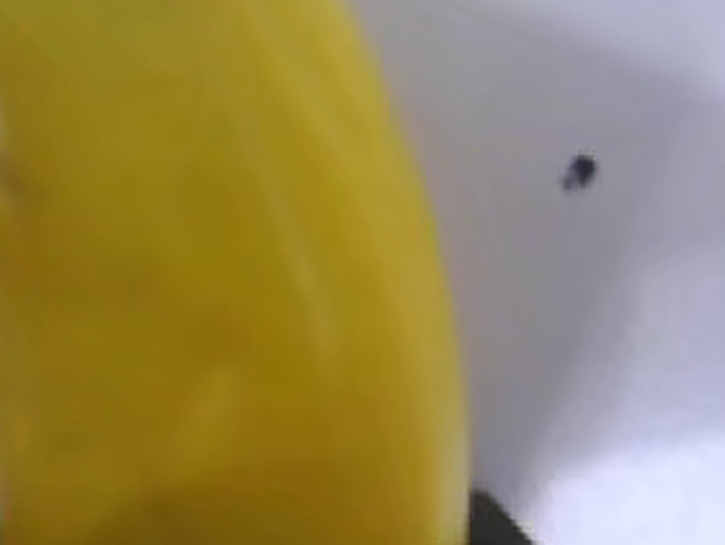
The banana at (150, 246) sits ten centimetres from the camera.
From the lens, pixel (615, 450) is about fourteen centimetres away.
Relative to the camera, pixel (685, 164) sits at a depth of thirteen centimetres.
